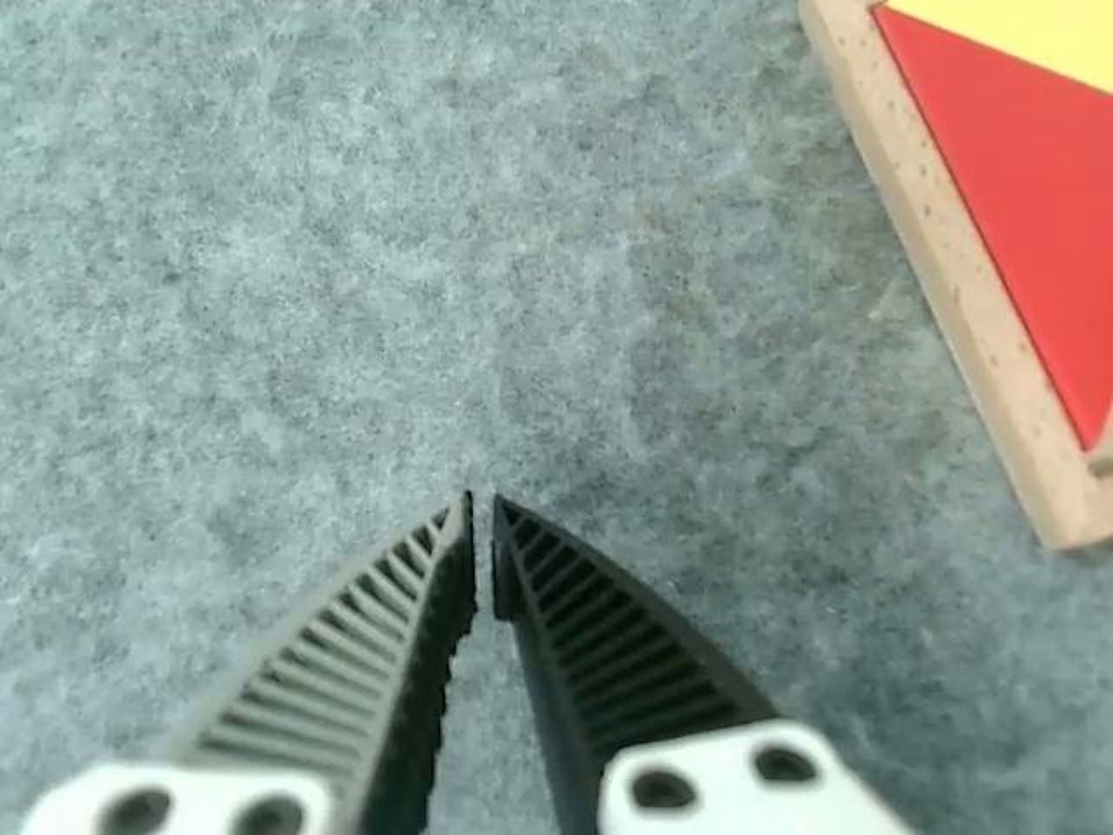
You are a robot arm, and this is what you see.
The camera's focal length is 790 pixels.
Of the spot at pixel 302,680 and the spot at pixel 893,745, the spot at pixel 302,680 is higher.
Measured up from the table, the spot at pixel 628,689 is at 5.3cm.
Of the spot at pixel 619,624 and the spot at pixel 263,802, the spot at pixel 619,624 is lower.
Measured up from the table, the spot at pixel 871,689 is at 0.0cm.
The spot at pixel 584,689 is 5.2cm above the table.
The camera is 14.3cm above the table.
